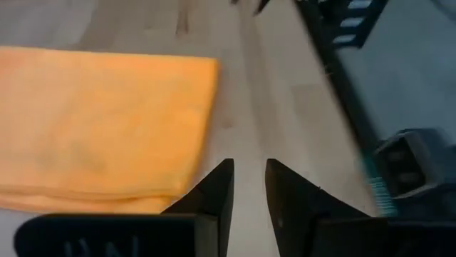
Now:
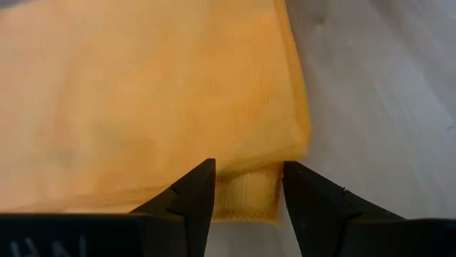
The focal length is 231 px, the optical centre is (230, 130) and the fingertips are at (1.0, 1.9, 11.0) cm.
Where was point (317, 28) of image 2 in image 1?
[224, 130]
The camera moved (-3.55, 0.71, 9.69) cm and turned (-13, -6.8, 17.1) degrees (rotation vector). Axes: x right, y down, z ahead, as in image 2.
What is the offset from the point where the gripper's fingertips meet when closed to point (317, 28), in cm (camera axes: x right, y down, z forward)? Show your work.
Match in image 1: (224, 130)
Lens distortion: small
Without the rotation = (224, 130) rotated by (13, 6.8, -17.1) degrees = (244, 75)
Disparity in x = 244 - 317 = -73 px
Pixels from centre = 244 - 230 = 14 px
Depth = (focal length * move right - pixels from centre * move ahead) / disparity = (231 * (-3.55) - 14 * 9.69) / (-73) = (-820.05 - 135.66) / (-73) = -955.71 / (-73) = 13.1 cm
Right of the camera = (x - centre x) * depth / focal length = (317 - 230) * 13.1 / 231 = 4.9 cm
Down from the camera = (y - centre y) * depth / focal length = (28 - 130) * 13.1 / 231 = -5.8 cm
Offset = (right, down, depth) - fingertips = (4.9, -5.8, 13.1) - (1.0, 1.9, 11.0) = (3.9, -7.7, 2.1) cm
Would closing now pinch that exact spot? no
